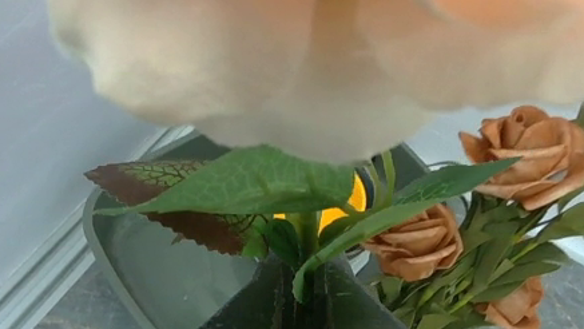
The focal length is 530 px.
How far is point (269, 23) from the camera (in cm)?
6.7
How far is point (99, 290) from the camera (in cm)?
50.0
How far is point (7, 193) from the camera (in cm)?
45.7
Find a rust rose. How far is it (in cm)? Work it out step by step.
Position in the image: (422, 245)
Edge pixels: (381, 267), (458, 228)
Span in the image = sqrt((458 - 381)**2 + (267 - 228)**2) = 86 px
Actual span ~ 4.1 cm
Distance from the camera = focal length * actual span / span in the image = 530 * 4.1 / 86 = 25.3 cm
